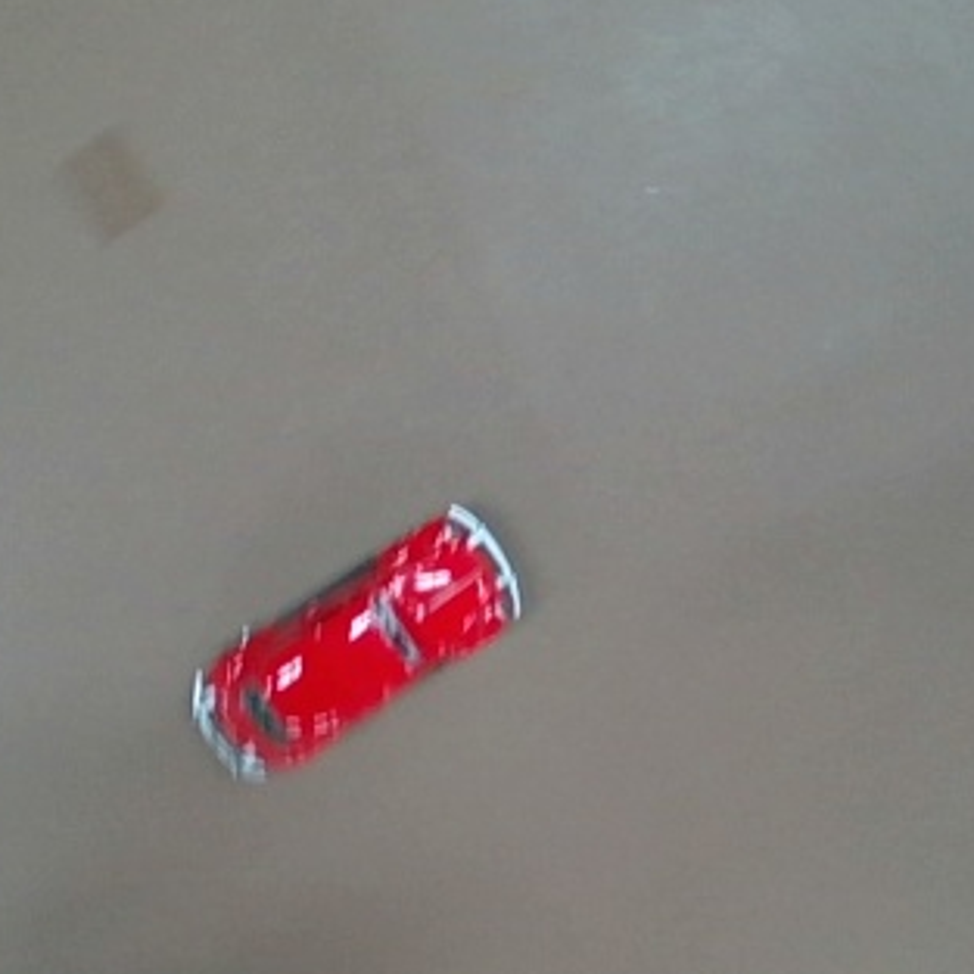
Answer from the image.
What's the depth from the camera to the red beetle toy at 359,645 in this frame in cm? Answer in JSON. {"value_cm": 40.1}
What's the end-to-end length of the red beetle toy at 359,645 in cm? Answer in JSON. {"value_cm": 12.4}
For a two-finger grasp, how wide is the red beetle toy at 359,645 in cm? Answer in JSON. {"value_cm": 4.3}
